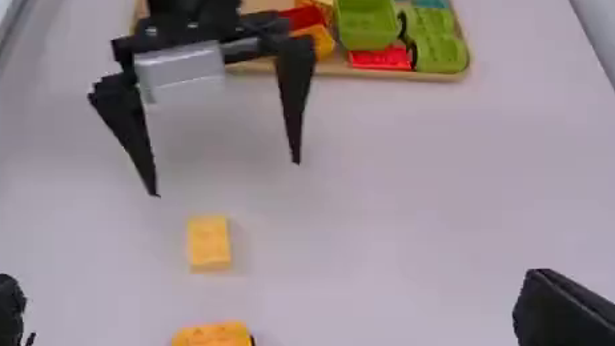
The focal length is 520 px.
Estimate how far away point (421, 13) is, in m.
0.599
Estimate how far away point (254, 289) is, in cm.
41.5
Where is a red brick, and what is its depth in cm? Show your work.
Pixel: (381, 60)
Edges: (349, 56), (409, 58)
Span in the image = sqrt((409 - 349)^2 + (58 - 56)^2) = 60 px
Physical span ≈ 6.6 cm
Depth = focal length * physical span / span in the image = 520 * 6.6 / 60 = 57.2 cm
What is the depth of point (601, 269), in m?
0.450
